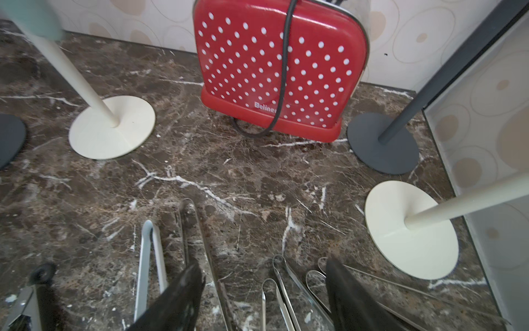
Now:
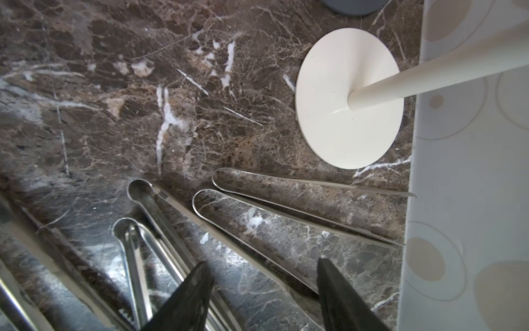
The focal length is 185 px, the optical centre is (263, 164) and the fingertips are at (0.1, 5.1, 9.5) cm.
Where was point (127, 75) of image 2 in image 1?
[273, 200]
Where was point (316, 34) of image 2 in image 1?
[372, 183]
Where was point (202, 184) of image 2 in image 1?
[307, 270]
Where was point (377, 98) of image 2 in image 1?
[427, 221]
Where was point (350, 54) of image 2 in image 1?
[398, 195]
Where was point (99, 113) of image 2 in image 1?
[257, 217]
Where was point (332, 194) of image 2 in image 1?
[411, 301]
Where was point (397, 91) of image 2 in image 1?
[441, 214]
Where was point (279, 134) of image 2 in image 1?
[357, 241]
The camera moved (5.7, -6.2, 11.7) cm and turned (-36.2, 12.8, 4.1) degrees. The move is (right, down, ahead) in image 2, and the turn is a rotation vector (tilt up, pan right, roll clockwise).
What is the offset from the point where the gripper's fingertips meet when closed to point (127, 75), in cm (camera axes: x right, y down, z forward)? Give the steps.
Match in image 1: (273, 200)
Lens distortion: small
Corrected for the turn = (273, 200) rotated by (36.2, -12.8, -4.1) degrees = (227, 77)
Parallax in x = 227 − 127 = 100 px
Pixels from centre = 227 − 263 = -36 px
Depth = (focal length × move right − pixels from centre × move ahead) / parallax = (185 × 5.7 − (-36) × 11.7) / 100 = (1054.5 − (-421.2)) / 100 = 1475.7 / 100 = 14.8 cm
Right of the camera ≈ -10.9 cm
Down from the camera ≈ -6.6 cm
Offset = (right, down, depth) − fingertips = (-10.9, -6.6, 14.8) − (0.1, 5.1, 9.5) = (-11.0, -11.7, 5.3) cm
If I closed now, would that point be between the fingertips? no
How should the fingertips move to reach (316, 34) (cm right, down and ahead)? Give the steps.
Match in image 1: (372, 183)
Lens distortion: small, but non-square pixels can throw off triangulation
Depth ≈ 19.0 cm
Right of the camera ≈ 5.4 cm
Down from the camera ≈ -12.4 cm
Offset = (right, down, depth) − fingertips = (5.4, -12.4, 19.0) − (0.1, 5.1, 9.5) = (5.3, -17.5, 9.5) cm
If I closed now, would that point be between the fingertips? no
